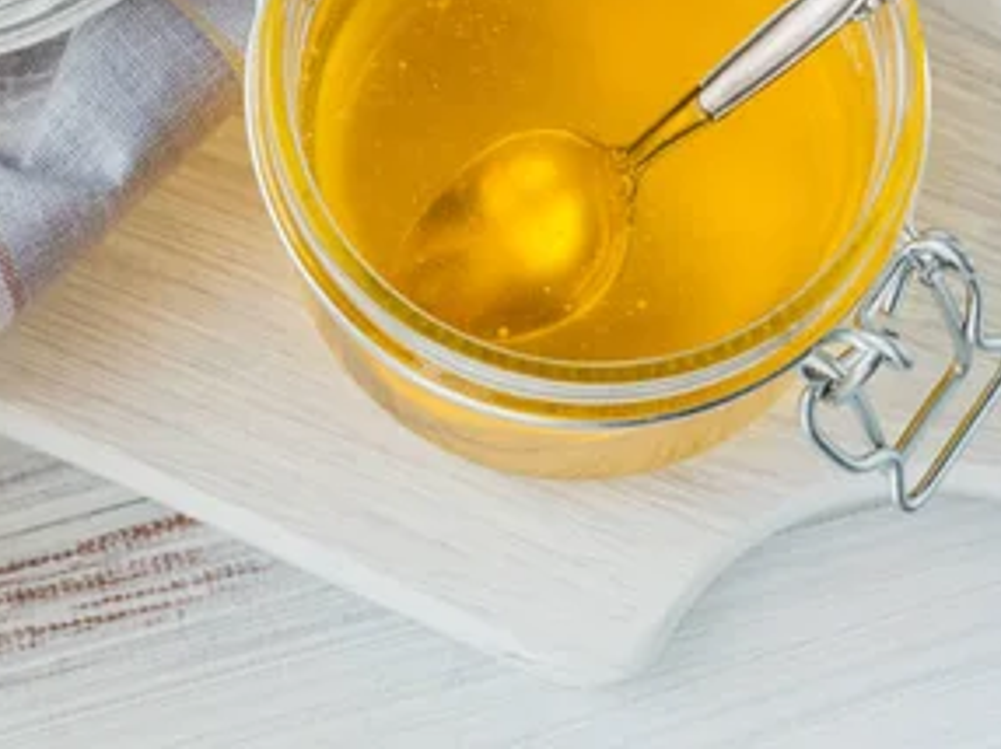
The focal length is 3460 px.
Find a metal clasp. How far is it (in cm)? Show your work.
Position in the image: (883, 348)
Opposite edges: (866, 470), (953, 239)
Size in pixels = √((953 - 866)² + (470 - 239)²) = 247 px
True size ≈ 3.5 cm
Depth = focal length × true size / size in pixels = 3460 × 3.5 / 247 = 49.0 cm
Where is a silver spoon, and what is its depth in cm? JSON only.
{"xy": [586, 187], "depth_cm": 50.2}
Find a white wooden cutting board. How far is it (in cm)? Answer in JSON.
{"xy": [635, 551], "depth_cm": 53.9}
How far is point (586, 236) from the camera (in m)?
0.501
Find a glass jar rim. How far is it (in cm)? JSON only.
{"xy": [512, 365], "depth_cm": 47.2}
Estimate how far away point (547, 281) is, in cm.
50.3
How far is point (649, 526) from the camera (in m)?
0.539
